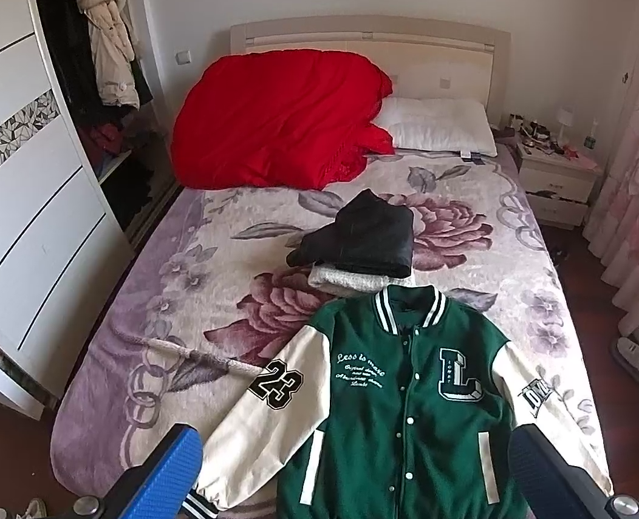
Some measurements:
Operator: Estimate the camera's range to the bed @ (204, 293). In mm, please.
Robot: ~1078 millimeters
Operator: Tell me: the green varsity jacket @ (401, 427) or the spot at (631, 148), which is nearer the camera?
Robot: the green varsity jacket @ (401, 427)
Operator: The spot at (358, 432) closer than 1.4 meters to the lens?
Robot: yes
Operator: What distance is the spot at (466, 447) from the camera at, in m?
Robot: ~0.666 meters
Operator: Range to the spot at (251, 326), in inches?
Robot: ~38.6 inches
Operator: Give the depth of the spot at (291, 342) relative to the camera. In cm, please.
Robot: ~90.6 centimeters
